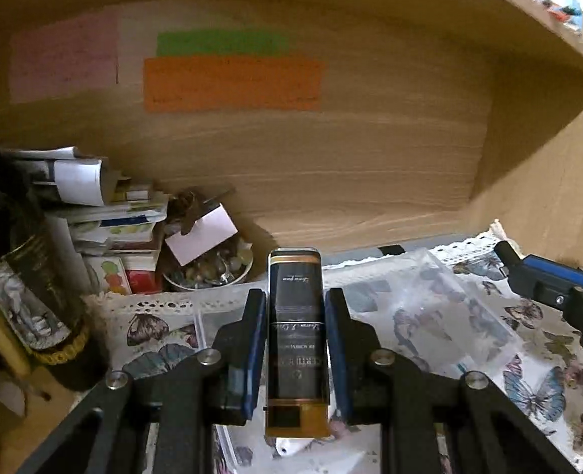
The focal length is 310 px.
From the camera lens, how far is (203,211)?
30.8cm

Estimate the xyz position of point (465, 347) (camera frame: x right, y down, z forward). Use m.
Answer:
(0.198, 0.129, 0.298)

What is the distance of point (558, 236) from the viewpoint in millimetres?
328

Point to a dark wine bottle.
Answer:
(10, 248)

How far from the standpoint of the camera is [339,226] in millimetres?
452

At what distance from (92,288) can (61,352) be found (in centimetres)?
7.5

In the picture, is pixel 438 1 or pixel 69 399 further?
pixel 69 399

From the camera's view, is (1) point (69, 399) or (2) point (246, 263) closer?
(1) point (69, 399)

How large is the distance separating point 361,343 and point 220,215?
0.819 ft

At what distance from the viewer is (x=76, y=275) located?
22.7 cm

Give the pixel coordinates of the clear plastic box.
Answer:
[438,313]

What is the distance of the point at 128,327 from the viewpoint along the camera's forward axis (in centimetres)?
27.7

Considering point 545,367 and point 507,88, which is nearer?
point 545,367

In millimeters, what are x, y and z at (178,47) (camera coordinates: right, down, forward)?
(-121, -198, 266)

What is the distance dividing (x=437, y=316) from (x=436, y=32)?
1.243 feet

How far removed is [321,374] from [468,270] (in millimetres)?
413

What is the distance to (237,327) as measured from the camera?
0.095 meters

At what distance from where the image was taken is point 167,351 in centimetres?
27.0

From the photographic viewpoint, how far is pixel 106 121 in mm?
281
